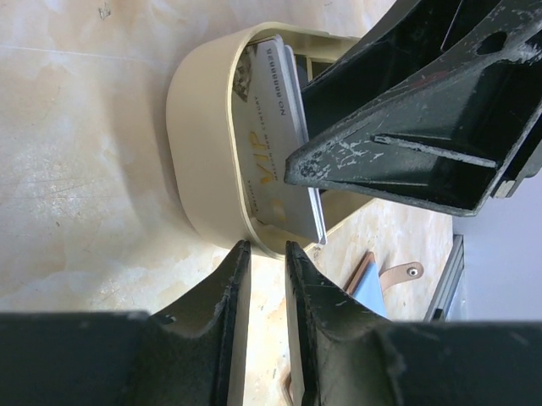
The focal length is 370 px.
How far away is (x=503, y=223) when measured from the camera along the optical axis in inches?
27.24

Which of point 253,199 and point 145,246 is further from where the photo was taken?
point 253,199

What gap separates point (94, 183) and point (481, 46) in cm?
14.2

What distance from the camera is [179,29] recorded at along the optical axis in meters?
0.161

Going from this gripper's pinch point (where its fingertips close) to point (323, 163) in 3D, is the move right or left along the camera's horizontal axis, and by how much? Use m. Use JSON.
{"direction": "right", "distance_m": 0.021}

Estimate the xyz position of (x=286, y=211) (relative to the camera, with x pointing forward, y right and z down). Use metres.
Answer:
(0.169, 0.007, 0.004)

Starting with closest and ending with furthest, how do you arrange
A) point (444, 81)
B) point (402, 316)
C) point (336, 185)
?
point (444, 81) → point (336, 185) → point (402, 316)

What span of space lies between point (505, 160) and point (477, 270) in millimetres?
733

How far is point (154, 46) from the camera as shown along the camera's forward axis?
0.152 metres

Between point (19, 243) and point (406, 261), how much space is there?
423 millimetres

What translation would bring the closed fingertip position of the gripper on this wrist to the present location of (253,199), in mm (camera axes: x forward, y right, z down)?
(30, -7, -21)

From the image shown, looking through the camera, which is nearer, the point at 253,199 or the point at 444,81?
the point at 444,81

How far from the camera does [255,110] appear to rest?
157 millimetres

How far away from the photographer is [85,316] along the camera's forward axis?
34 mm

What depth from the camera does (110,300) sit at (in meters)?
0.142

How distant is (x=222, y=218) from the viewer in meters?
0.146

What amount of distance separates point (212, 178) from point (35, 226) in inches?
2.43

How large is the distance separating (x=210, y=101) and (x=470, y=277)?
0.811 m

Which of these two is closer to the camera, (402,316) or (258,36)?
(258,36)

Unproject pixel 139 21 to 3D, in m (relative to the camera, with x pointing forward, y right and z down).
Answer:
(0.145, -0.053, -0.073)

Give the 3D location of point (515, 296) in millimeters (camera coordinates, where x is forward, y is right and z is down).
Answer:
(739, 495, 190)

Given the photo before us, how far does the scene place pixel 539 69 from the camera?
122mm

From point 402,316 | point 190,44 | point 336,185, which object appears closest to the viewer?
point 336,185

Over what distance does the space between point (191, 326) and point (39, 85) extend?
9.9 centimetres

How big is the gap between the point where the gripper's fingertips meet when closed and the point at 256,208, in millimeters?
36

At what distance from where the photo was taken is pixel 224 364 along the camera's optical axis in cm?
6.0

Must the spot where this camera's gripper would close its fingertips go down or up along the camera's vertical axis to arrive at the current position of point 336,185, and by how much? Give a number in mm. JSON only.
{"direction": "up", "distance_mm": 26}
